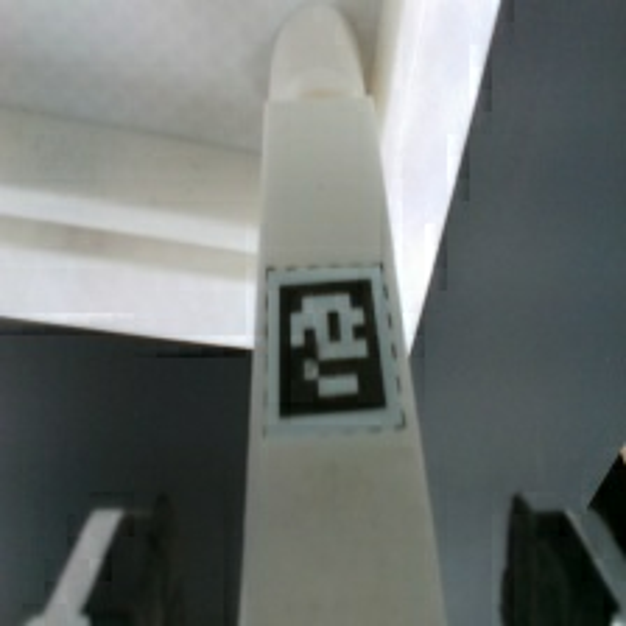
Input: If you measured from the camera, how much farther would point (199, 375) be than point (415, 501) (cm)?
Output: approximately 14.6 cm
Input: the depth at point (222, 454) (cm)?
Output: approximately 24.8 cm
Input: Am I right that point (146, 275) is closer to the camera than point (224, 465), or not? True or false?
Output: true
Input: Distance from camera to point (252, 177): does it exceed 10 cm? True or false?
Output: true
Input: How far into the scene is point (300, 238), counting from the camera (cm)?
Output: approximately 10.2 cm
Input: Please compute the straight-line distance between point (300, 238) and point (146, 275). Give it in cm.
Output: approximately 8.1 cm
